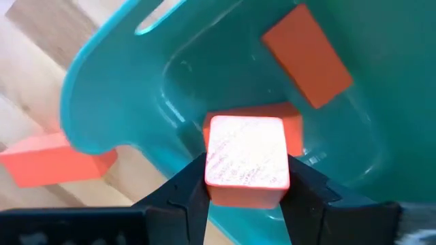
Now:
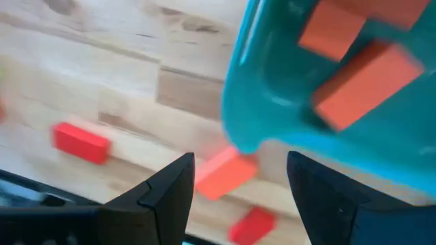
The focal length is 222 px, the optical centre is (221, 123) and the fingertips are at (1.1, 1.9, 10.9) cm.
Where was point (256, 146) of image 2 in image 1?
[104, 149]
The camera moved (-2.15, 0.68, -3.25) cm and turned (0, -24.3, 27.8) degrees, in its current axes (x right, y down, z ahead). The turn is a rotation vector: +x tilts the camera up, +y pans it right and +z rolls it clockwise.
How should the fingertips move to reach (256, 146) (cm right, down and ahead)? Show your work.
Same point in image 1: (104, 149)
Lens distortion: small
Without the rotation = (104, 149) rotated by (0, 24.3, -27.8) degrees = (226, 172)
Parallax in x = 226 − 256 = -30 px
Pixels from centre = 226 − 221 = 5 px
Depth = (focal length × move right − pixels from centre × move ahead) / parallax = (222 × (-2.15) − 5 × (-3.25)) / (-30) = (-477.3 − (-16.25)) / (-30) = -461.05 / (-30) = 15.4 cm
Right of the camera = (x − centre x) × depth / focal length = (256 − 221) × 15.4 / 222 = 2.4 cm
Down from the camera = (y − centre y) × depth / focal length = (146 − 123) × 15.4 / 222 = 1.6 cm
From the fingertips = (right, down, depth) − fingertips = (2.4, 1.6, 15.4) − (1.1, 1.9, 10.9) = (1.3, -0.3, 4.5) cm
Between the fingers? no
